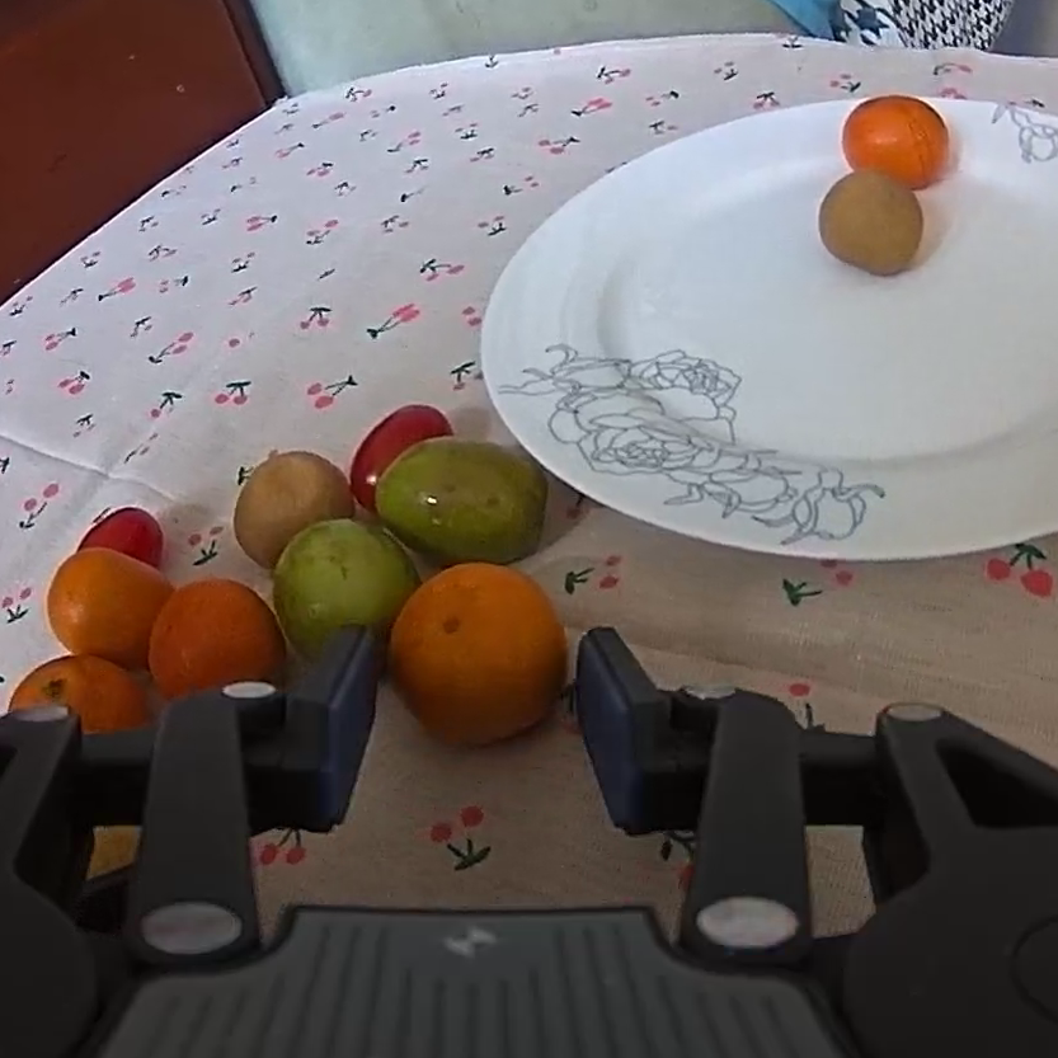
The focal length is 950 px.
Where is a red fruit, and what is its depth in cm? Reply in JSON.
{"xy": [391, 429], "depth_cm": 22.3}
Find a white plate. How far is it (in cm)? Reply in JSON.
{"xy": [681, 356], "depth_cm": 23.1}
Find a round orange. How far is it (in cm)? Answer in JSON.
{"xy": [899, 137], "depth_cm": 24.4}
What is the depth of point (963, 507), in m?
0.157
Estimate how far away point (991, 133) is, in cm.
25.4
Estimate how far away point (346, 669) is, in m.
0.118
